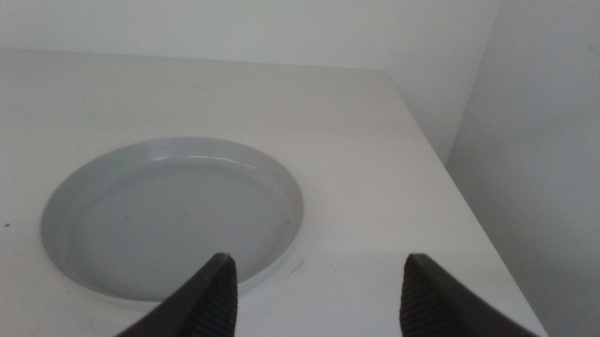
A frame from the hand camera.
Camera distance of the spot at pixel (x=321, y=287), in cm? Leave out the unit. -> 28.8
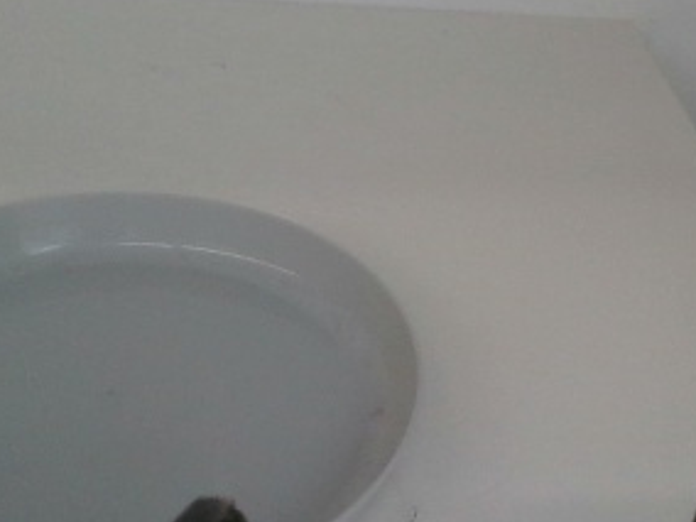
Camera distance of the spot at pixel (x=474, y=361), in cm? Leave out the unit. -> 36.3
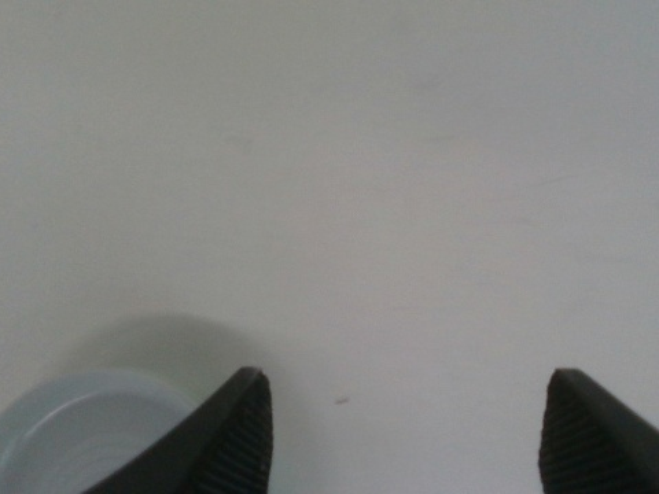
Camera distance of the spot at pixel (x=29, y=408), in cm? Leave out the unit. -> 39.4
